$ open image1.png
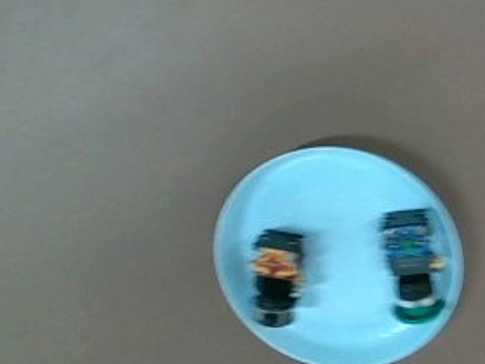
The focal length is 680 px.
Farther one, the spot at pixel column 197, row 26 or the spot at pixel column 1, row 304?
My answer is the spot at pixel column 1, row 304.
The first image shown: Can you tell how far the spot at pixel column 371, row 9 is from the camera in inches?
I'd estimate 17.5 inches.
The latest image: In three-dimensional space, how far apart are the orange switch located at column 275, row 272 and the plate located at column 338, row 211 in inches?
It's about 2.5 inches.
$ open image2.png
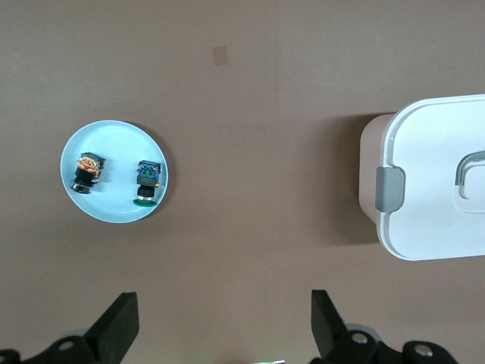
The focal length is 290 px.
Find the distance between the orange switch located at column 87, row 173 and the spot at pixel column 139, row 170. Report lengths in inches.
Around 3.5 inches.
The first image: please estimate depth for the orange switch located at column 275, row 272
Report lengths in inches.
Depth: 19.9 inches.
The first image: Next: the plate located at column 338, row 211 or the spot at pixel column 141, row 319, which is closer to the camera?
I'd say the plate located at column 338, row 211.
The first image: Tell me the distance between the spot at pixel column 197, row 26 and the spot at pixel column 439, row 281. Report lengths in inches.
About 10.1 inches.
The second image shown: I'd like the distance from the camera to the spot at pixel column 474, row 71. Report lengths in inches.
The camera is 20.7 inches from the spot at pixel column 474, row 71.
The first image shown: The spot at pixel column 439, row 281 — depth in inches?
19.2 inches from the camera.
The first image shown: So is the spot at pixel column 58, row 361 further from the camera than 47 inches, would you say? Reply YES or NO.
NO
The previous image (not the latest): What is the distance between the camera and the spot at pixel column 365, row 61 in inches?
Roughly 18.0 inches.
